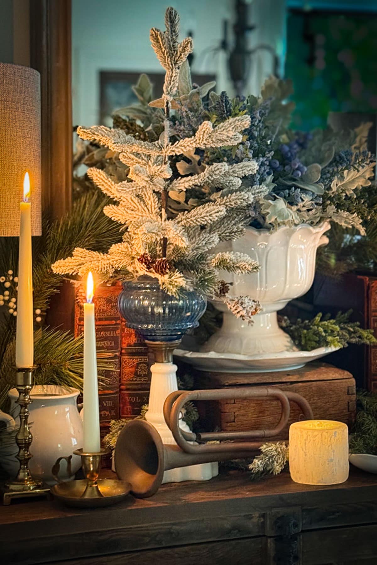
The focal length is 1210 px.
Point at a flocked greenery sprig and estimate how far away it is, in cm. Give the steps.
Position in the image: (168, 184)
Endpoints: (170, 293), (174, 10)
Apparent size = √((174 - 170)² + (293 - 10)²) = 283 px
True size ≈ 43.7 cm
Depth = focal length · true size / apparent size = 1210 · 43.7 / 283 = 186.8 cm
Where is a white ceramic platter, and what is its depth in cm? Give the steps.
Position in the image: (251, 360)
Endpoints: (176, 357), (338, 348)
Apparent size = √((338 - 176)² + (357 - 348)²) = 162 px
True size ≈ 27.6 cm
Depth = focal length · true size / apparent size = 1210 · 27.6 / 162 = 206.1 cm
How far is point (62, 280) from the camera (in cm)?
207.8
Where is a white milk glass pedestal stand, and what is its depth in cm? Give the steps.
Position in the image: (156, 411)
Endpoints: (151, 341), (188, 480)
Apparent size = √((188 - 151)² + (480 - 341)²) = 144 px
True size ≈ 22.8 cm
Depth = focal length · true size / apparent size = 1210 · 22.8 / 144 = 191.6 cm
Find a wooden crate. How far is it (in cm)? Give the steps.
Position in the image: (266, 413)
Endpoints: (197, 403), (355, 391)
Apparent size = √((355 - 197)² + (403 - 391)²) = 158 px
True size ≈ 26.9 cm
Depth = focal length · true size / apparent size = 1210 · 26.9 / 158 = 206.0 cm
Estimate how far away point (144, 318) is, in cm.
187.0
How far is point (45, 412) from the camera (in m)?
1.867
